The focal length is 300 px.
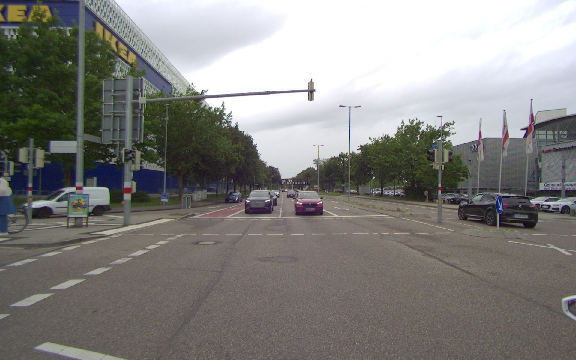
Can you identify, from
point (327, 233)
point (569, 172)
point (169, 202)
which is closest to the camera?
point (327, 233)

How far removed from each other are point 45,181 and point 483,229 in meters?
47.1

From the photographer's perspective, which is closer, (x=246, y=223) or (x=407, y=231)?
(x=407, y=231)

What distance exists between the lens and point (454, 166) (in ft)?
120

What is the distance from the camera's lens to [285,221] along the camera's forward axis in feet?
44.0

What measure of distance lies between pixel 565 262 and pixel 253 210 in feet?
53.7

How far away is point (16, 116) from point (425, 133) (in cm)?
4610

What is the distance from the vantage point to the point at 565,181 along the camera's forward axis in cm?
3886

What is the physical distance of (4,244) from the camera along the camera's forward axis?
7444mm

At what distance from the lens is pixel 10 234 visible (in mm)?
8704

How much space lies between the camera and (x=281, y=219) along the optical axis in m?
14.1

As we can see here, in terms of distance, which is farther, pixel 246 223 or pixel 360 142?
pixel 360 142

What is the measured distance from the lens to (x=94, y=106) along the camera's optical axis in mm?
22241

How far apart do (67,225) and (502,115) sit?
3322cm

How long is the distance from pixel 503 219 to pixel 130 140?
16125 mm

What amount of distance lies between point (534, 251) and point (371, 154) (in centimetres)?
4372

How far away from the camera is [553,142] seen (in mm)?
41859

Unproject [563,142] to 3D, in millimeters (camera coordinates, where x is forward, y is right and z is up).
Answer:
(40451, 37443, 5181)

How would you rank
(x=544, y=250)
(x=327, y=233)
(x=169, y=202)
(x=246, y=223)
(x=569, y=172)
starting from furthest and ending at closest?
(x=569, y=172) > (x=169, y=202) > (x=246, y=223) > (x=327, y=233) > (x=544, y=250)

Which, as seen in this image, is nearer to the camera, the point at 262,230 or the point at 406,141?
the point at 262,230

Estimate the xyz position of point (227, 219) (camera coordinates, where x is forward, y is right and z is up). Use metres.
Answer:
(14.32, -3.03, -1.74)

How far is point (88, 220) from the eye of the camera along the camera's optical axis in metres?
13.1

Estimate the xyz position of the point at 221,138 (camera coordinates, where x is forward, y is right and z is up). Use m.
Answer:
(33.97, -7.90, 4.79)
